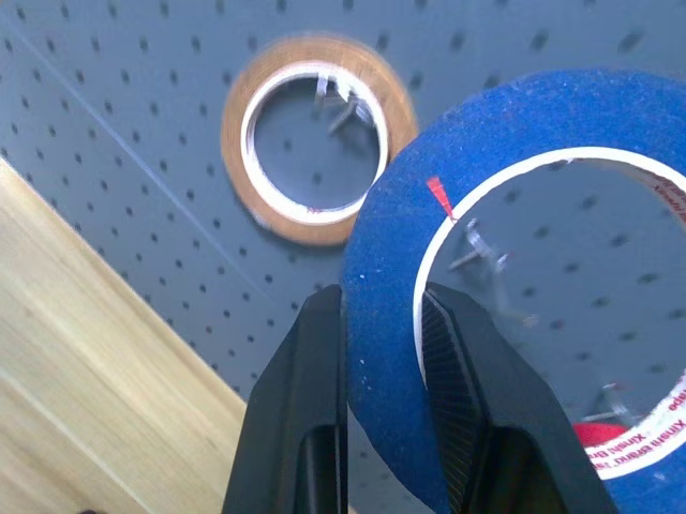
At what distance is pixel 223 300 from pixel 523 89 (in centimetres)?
26.2

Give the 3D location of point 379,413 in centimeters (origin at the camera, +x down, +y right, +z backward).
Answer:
(3.5, 0.9, -9.2)

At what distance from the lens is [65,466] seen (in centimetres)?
27.7

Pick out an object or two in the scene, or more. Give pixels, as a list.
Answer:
- small metal hook (478, 254)

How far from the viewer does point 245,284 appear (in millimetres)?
298

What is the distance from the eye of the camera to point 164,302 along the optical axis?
33.4 cm

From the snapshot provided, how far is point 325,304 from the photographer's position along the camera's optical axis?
8.8cm

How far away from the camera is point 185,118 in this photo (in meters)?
0.252

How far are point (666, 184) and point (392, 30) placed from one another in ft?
0.456

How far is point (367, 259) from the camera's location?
96mm

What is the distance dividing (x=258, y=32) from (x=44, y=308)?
235mm

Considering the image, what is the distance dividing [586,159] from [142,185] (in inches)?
10.77

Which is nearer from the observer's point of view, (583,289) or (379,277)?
(379,277)

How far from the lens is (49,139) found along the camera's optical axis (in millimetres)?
298

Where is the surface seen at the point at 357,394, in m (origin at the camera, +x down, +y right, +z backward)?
(0.031, 0.005, -0.093)

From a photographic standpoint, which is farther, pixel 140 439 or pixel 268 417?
pixel 140 439

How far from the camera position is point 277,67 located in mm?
217

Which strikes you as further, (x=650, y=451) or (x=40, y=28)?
(x=40, y=28)
